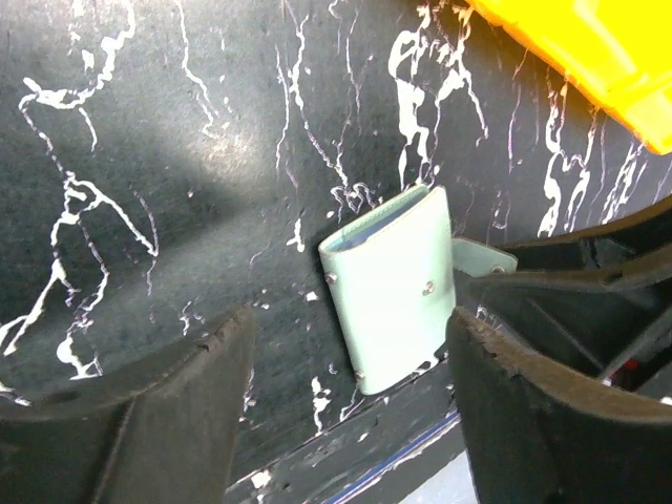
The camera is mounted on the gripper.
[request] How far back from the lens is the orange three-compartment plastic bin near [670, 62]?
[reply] 9.9 in
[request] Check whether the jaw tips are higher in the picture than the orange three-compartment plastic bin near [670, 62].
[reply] no
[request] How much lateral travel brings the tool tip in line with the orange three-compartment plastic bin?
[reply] right 7.1 in
